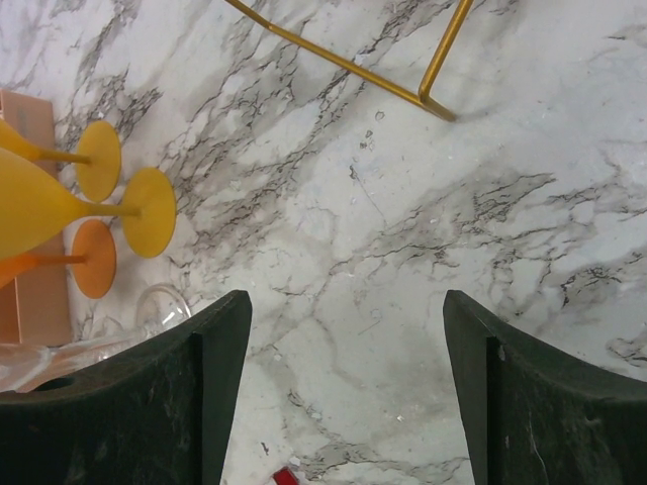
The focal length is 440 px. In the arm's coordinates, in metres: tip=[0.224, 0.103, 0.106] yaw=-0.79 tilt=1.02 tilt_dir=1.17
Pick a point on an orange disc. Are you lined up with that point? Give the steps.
Orange disc: pixel (92, 239)
Spot straight below the gripper: (451, 287)
Error right in the image ≈ -0.345 m
Error up in the image ≈ 0.036 m
Image right, in the arm's axes = (cos(yaw), sin(yaw)) = (cos(-0.79), sin(-0.79)) = (0.704, -0.710)
Image up, in the arm's axes = (-sin(yaw), cos(yaw)) = (0.710, 0.704)
Move = error right · image right + error up · image up = -0.345 · (0.704, -0.710) + 0.036 · (0.710, 0.704) = (-0.217, 0.270) m
New position = tip + move = (0.224, 0.103) + (-0.217, 0.270) = (0.007, 0.373) m
Length of the move = √((-0.217)² + 0.270²) = 0.346 m
Lined up (within 0.02 m)? 0.346 ≥ 0.02, so no
